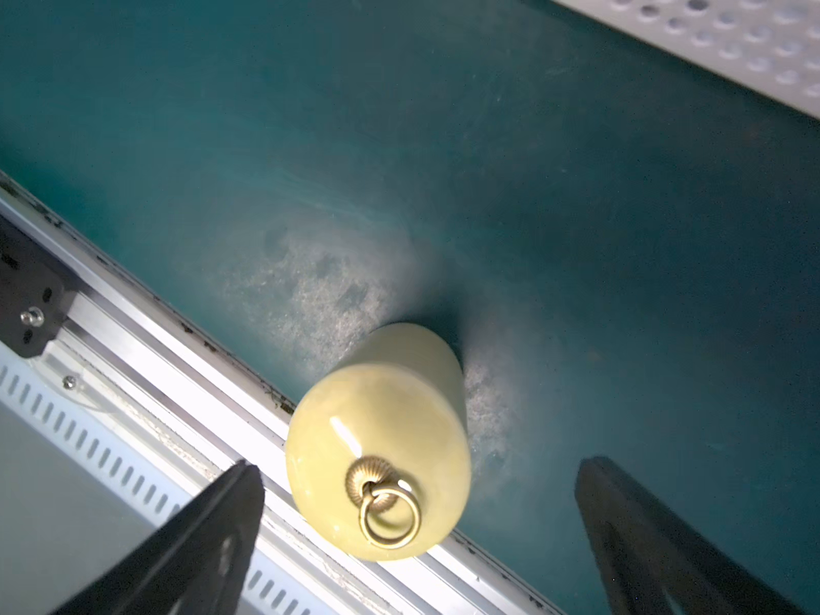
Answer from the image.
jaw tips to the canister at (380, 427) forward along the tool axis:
1.5 in
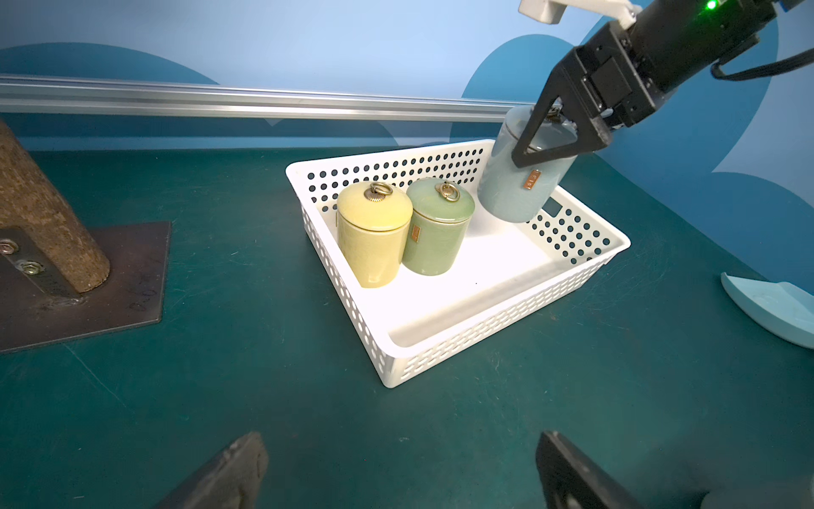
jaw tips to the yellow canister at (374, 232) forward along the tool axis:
7.8 in
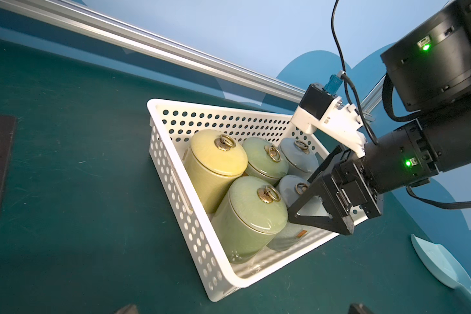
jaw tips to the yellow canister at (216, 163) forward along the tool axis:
7.0 in
